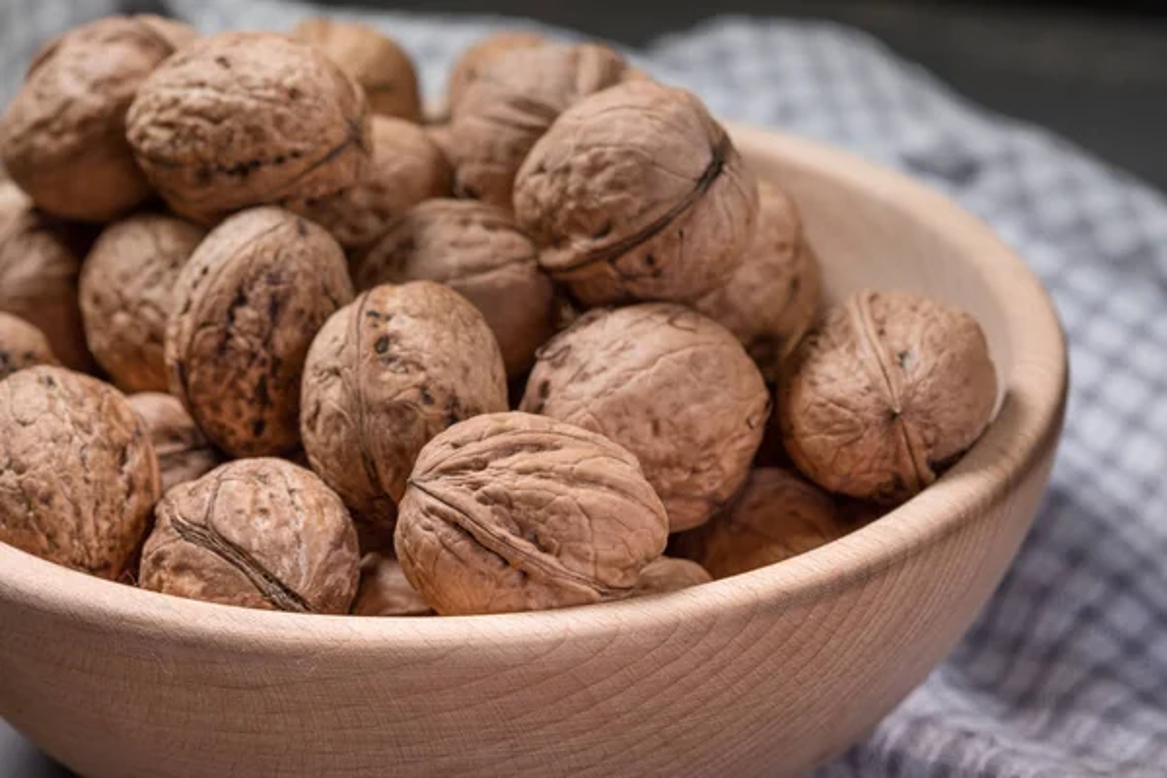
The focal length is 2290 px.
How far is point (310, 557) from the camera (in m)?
0.355
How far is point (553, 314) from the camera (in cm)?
41.5
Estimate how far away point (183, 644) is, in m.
0.334
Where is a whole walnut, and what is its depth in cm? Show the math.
Pixel: (526, 518)
Endpoints: (399, 520), (664, 514)
Span in the image = sqrt((664 - 399)^2 + (520 - 514)^2) = 265 px
Actual span: about 4.0 cm
Depth = focal length * actual span / span in the image = 2290 * 4.0 / 265 = 34.6 cm
